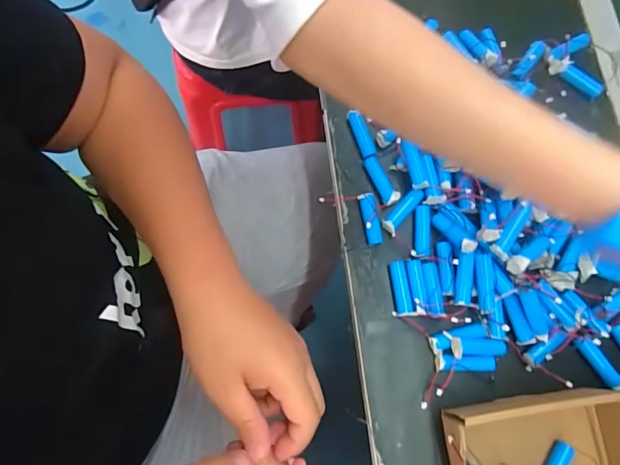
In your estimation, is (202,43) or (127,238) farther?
(202,43)

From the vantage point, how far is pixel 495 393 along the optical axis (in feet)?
1.269

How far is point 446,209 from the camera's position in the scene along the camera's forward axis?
1.360 feet

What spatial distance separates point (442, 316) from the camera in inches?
15.46

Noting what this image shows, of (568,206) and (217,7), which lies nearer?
(568,206)

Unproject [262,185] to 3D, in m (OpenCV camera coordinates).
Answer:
(-0.060, -0.061, 0.553)

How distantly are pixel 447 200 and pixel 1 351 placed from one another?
37.5 centimetres

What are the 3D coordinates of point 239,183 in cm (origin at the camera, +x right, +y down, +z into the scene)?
(-9.0, -6.4, 55.6)

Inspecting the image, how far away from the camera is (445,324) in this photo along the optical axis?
0.392 metres

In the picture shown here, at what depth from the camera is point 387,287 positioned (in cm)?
41.5

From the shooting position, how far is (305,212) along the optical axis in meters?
0.557

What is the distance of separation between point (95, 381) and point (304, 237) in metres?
0.311

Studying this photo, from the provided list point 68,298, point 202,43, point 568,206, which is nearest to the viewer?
point 568,206

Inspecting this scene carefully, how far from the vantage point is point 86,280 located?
0.327 meters

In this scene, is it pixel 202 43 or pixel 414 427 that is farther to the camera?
pixel 202 43

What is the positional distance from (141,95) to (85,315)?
186mm

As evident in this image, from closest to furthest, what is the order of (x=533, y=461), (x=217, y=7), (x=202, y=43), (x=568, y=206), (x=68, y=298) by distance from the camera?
(x=568, y=206) → (x=68, y=298) → (x=533, y=461) → (x=217, y=7) → (x=202, y=43)

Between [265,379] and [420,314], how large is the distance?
0.162 m

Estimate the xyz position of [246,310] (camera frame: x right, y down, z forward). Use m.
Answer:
(-0.046, 0.056, 0.310)

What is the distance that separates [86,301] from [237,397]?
0.448ft

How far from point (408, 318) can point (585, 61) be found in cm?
35.6

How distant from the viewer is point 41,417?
0.302 meters

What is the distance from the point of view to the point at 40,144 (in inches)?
11.77
